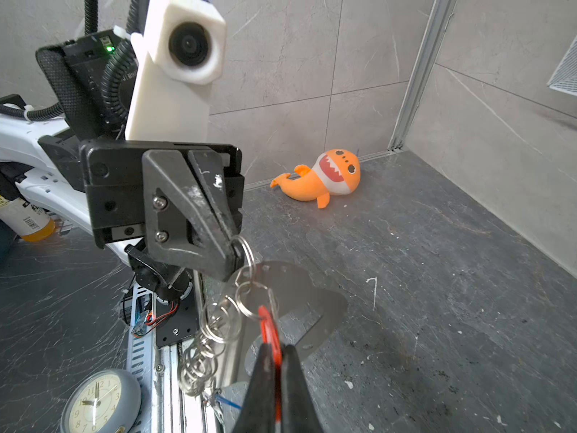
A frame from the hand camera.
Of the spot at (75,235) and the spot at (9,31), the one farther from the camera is the spot at (75,235).
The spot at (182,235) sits 15.1 cm from the camera.
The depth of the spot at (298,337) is 42.0 cm.
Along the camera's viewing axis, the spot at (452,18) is 64.3 cm out.
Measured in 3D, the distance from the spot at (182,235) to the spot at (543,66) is 73.5 cm.
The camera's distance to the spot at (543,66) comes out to 50.5 cm.
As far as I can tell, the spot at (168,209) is 14.1 cm from the camera.
